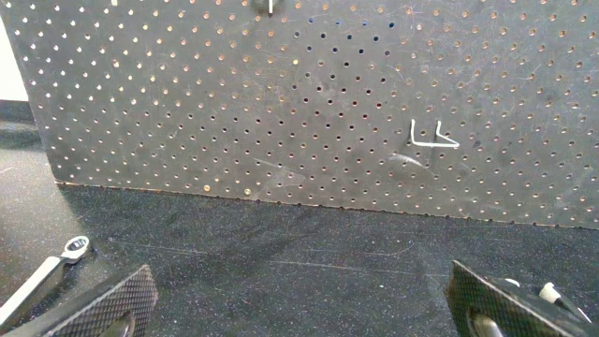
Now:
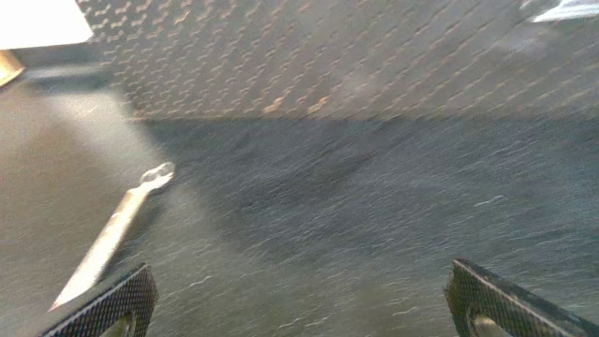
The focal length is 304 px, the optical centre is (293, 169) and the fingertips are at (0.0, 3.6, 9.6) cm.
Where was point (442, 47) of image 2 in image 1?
[355, 152]
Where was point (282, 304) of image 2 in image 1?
out of view
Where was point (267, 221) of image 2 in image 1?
[193, 296]
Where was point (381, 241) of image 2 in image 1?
[296, 319]
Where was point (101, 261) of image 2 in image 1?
out of view
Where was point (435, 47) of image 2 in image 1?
[350, 152]
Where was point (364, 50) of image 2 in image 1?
[293, 148]
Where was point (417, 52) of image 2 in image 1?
[336, 154]
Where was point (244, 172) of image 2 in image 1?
[174, 247]
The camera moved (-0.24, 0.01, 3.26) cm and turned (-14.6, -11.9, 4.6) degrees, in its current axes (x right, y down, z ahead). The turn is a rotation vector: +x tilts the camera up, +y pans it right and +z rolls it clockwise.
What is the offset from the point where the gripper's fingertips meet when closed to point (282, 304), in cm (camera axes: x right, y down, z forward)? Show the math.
Same point in image 1: out of view, so can't triangulate
Estimated depth ≈ 20.3 cm
Right of the camera = (x − centre x) × depth / focal length = (282 − 293) × 20.3 / 304 = -0.7 cm
Down from the camera = (y − centre y) × depth / focal length = (304 − 169) × 20.3 / 304 = 9.0 cm
From the fingertips = (right, down, depth) − fingertips = (-0.7, 9.0, 20.3) − (0.0, 3.6, 9.6) = (-0.7, 5.4, 10.7) cm
Is that point where the fingertips would close? no
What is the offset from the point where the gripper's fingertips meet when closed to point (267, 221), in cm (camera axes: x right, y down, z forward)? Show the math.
Same point in image 1: (193, 296)
Lens distortion: small
With the camera's turn undone = (193, 296) rotated by (14.6, 11.9, -4.6) degrees = (270, 213)
Disparity in y = 213 − 221 = -8 px, too small to triangulate
Estimated depth ≈ 25.5 cm
Right of the camera = (x − centre x) × depth / focal length = (267 − 293) × 25.5 / 304 = -2.2 cm
Down from the camera = (y − centre y) × depth / focal length = (221 − 169) × 25.5 / 304 = 4.4 cm
From the fingertips = (right, down, depth) − fingertips = (-2.2, 4.4, 25.5) − (0.0, 3.6, 9.6) = (-2.2, 0.8, 15.9) cm
Is that point where the fingertips would close? no
